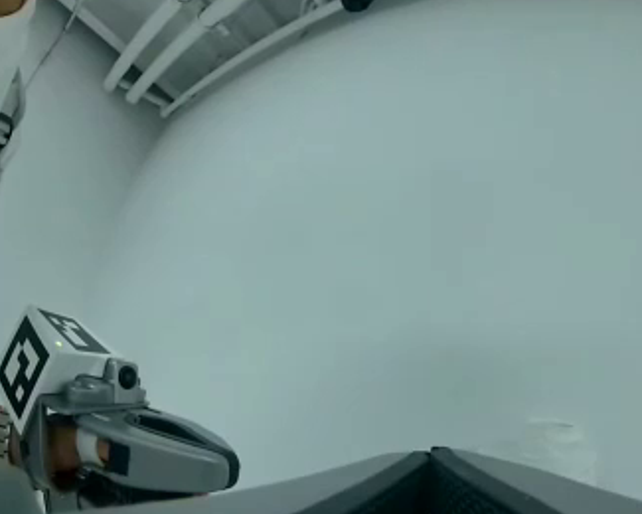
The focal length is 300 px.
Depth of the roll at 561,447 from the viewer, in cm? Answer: Somewhere near 21.1 cm.
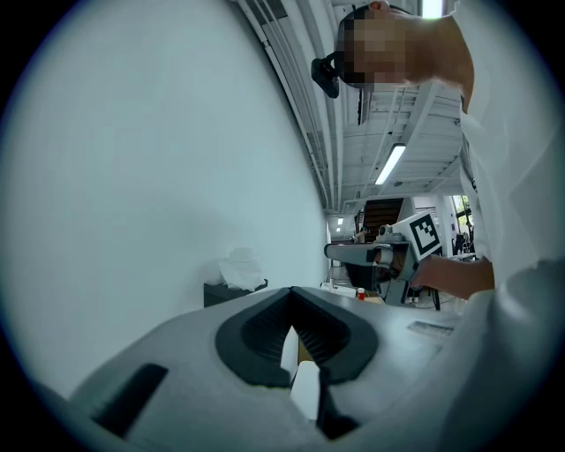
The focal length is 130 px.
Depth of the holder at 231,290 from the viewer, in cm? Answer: Somewhere near 27.2 cm.
